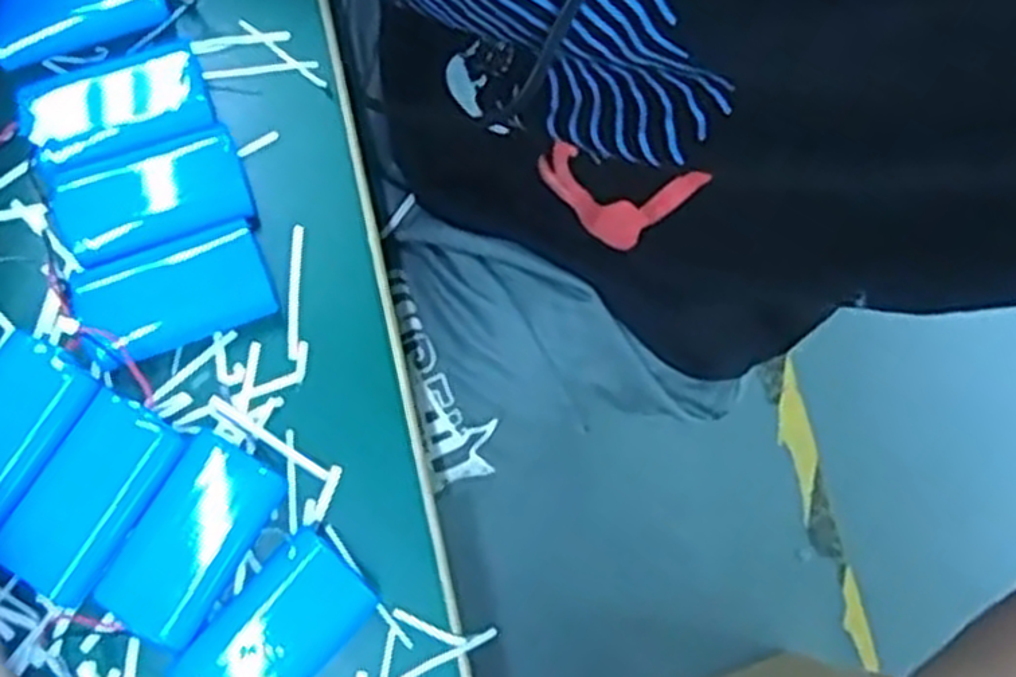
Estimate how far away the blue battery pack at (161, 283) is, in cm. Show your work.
Edge pixels: (80, 326), (267, 266)
Real size ~ 7.2 cm
Size in the image = sqrt((267 - 80)**2 + (326 - 266)**2) = 196 px
Focal length ~ 1050 px
Depth = focal length * real size / size in the image = 1050 * 7.2 / 196 = 38.6 cm
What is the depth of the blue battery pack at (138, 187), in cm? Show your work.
Edge pixels: (51, 231), (244, 169)
Real size ~ 7.4 cm
Size in the image = sqrt((244 - 51)**2 + (231 - 169)**2) = 203 px
Depth = focal length * real size / size in the image = 1050 * 7.4 / 203 = 38.3 cm
